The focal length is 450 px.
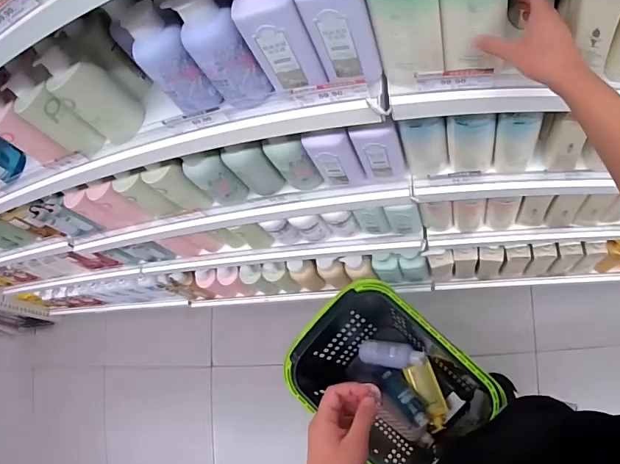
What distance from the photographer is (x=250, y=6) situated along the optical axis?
471 millimetres

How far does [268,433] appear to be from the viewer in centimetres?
160.3

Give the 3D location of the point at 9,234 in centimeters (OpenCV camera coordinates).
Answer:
(-82.8, -3.3, 103.9)

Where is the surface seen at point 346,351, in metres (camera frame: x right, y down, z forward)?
(0.105, 0.356, 1.313)

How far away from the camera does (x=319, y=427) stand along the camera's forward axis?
1.558 ft

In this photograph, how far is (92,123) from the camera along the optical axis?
26.38 inches

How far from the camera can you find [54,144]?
676 millimetres

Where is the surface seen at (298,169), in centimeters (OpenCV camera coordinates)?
(-2.3, -11.1, 80.7)

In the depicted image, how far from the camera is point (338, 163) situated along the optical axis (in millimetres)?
786

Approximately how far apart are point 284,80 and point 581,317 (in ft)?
3.770

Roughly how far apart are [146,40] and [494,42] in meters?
0.420

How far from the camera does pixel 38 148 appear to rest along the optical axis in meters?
0.679

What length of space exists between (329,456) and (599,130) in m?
0.436

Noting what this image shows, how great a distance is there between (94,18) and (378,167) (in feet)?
1.833

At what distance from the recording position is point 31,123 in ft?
2.008

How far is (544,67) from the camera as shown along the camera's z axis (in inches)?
15.43
